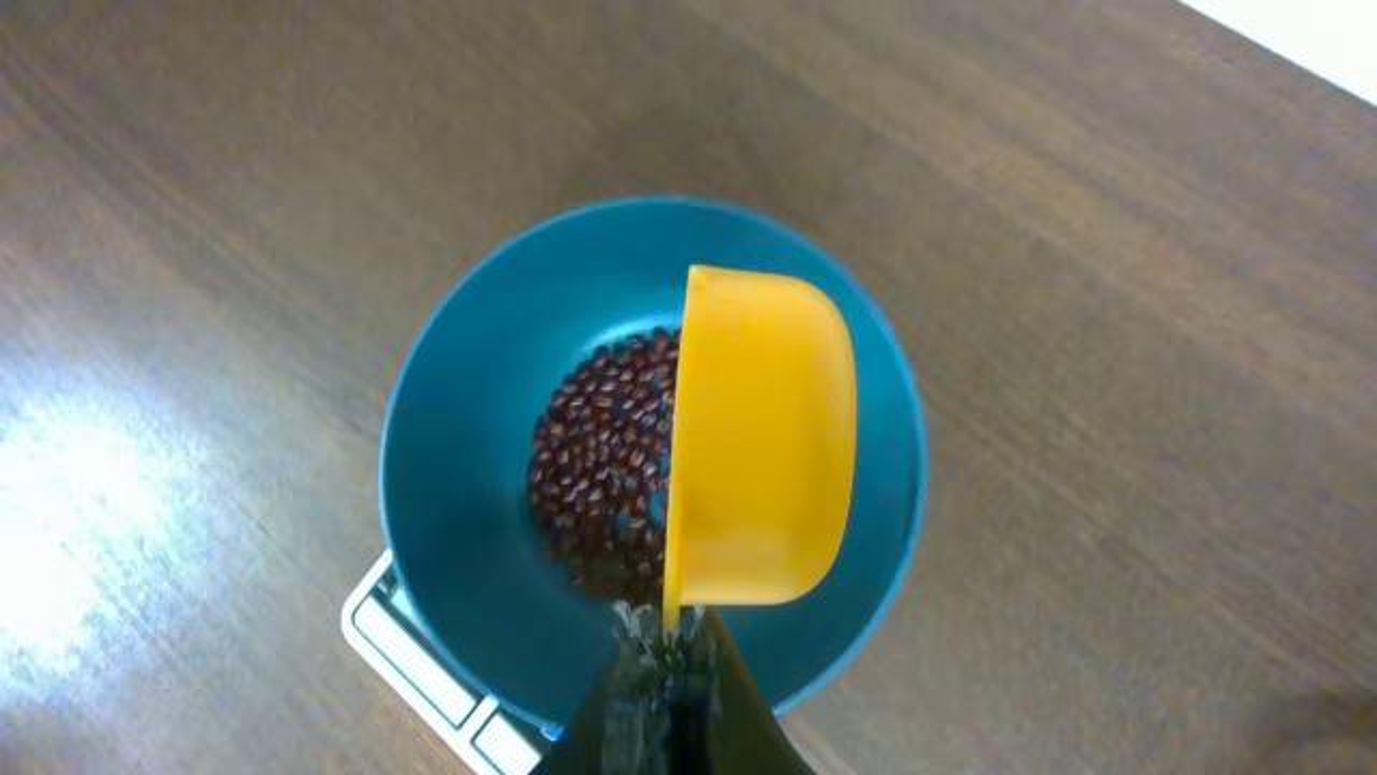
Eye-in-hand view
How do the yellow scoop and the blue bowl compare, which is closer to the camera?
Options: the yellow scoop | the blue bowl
the yellow scoop
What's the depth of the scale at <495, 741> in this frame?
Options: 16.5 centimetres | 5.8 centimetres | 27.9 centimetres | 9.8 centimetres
27.9 centimetres
